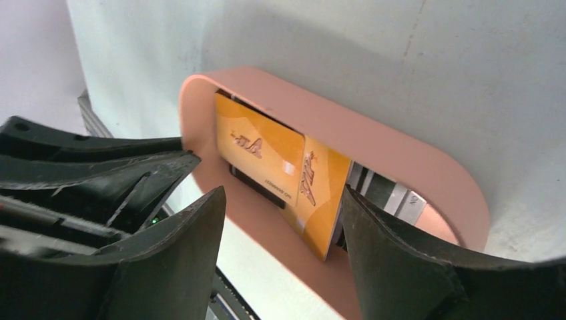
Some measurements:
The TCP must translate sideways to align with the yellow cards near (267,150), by 1.0 centimeters left.
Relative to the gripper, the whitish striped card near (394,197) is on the right.
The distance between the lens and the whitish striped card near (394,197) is 14.1 centimeters.
